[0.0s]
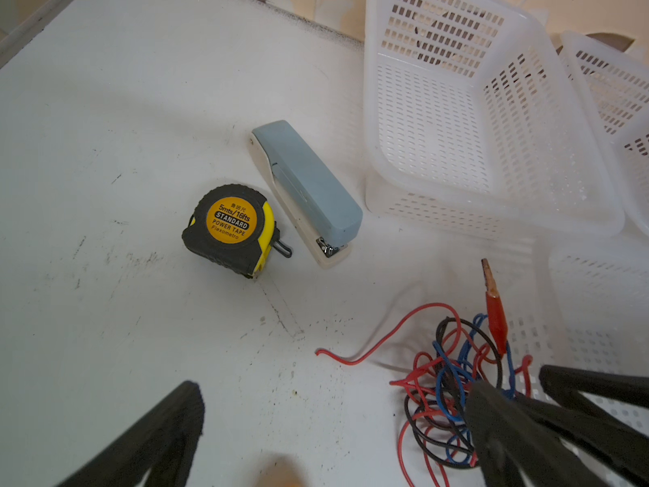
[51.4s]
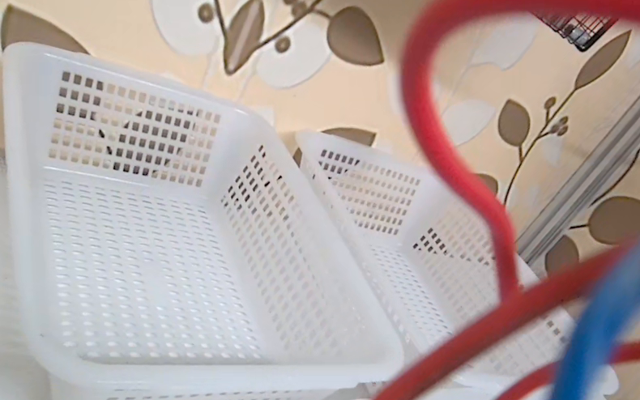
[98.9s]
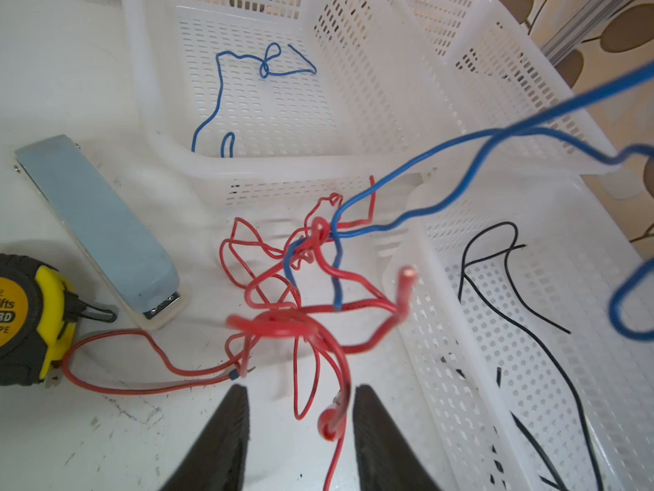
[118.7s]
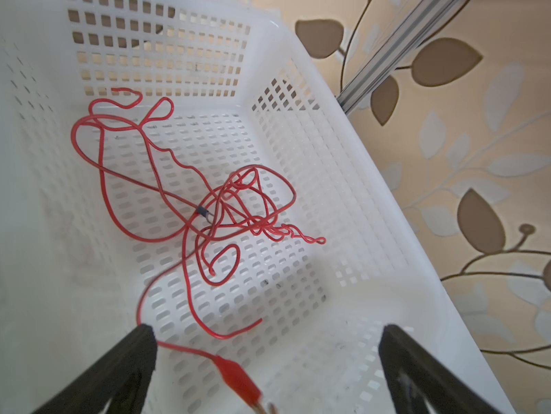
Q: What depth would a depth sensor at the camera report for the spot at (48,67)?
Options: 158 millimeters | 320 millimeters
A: 158 millimeters
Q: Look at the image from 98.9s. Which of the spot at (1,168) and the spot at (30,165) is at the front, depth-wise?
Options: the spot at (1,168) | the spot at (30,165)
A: the spot at (30,165)
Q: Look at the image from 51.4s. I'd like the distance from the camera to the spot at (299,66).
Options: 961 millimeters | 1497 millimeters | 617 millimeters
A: 617 millimeters
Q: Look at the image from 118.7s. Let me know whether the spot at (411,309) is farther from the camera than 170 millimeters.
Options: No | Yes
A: Yes
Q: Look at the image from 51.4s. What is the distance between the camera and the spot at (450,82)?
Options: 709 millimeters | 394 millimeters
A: 709 millimeters
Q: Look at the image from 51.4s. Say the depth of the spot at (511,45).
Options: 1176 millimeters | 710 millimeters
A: 710 millimeters
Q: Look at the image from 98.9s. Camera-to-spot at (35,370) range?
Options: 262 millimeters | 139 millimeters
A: 139 millimeters
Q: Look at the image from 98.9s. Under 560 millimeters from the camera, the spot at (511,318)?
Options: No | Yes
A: Yes
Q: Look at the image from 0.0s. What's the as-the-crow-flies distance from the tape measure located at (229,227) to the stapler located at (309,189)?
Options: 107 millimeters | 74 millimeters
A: 74 millimeters
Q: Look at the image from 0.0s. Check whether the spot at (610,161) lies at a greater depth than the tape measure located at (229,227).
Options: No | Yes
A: Yes
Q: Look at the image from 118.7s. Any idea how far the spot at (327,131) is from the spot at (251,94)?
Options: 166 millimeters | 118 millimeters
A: 118 millimeters
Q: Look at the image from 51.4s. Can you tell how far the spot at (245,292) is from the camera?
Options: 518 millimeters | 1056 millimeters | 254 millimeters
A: 518 millimeters
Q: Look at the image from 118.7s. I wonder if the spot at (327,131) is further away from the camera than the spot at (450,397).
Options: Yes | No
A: Yes
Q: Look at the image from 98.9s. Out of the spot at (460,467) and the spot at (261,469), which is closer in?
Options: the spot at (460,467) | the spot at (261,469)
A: the spot at (261,469)
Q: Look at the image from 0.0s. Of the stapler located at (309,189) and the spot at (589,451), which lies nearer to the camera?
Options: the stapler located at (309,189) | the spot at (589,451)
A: the spot at (589,451)
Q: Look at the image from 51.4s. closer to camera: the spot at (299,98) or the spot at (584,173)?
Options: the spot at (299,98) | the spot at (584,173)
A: the spot at (299,98)
